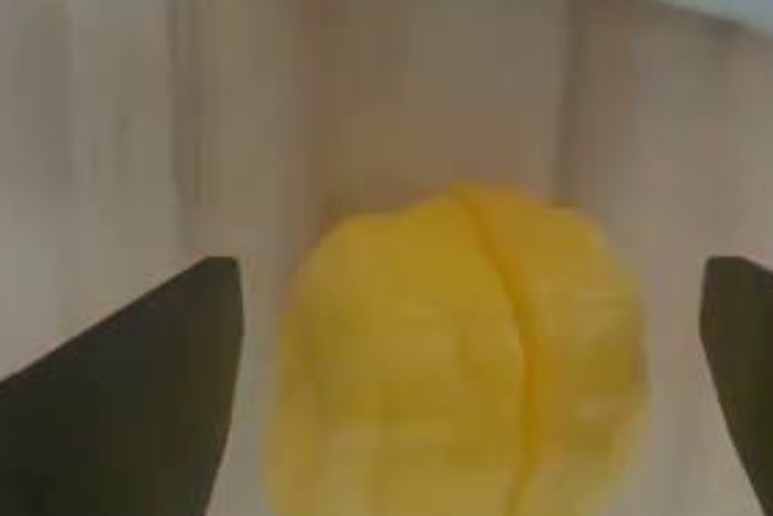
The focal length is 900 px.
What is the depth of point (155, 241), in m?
0.134
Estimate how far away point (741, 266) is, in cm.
10.2
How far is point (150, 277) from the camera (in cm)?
13.5
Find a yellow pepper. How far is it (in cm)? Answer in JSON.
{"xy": [459, 404], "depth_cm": 9.8}
